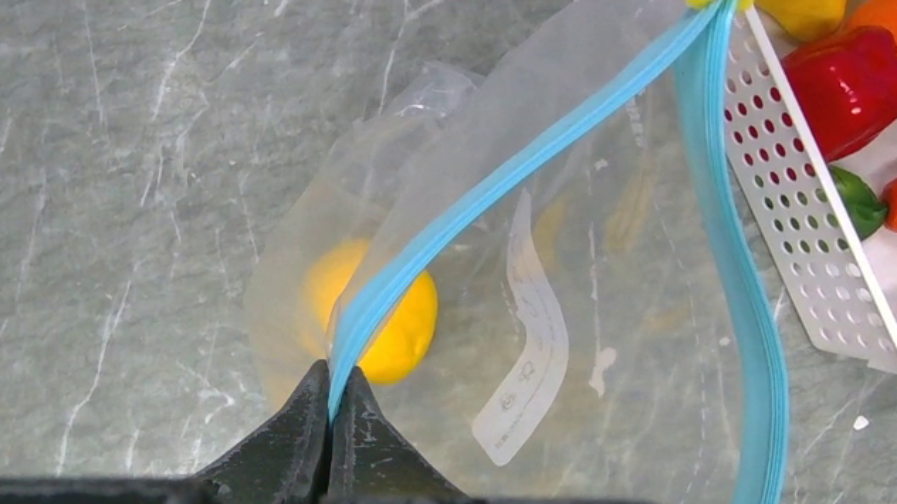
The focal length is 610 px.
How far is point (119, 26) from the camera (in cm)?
39.2
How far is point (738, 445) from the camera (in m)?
0.40
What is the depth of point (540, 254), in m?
0.40
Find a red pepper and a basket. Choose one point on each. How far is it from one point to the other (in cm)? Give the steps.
Red pepper: pixel (855, 85), depth ≈ 30.7 cm
Basket: pixel (879, 297), depth ≈ 31.4 cm
Gap in the image plane ≈ 10.9 cm
Depth gap = 31.4 - 30.7 = 0.7 cm
Straight-line distance = √(gap in the image plane² + depth gap²) = √(10.9² + 0.7²) = 10.9 cm
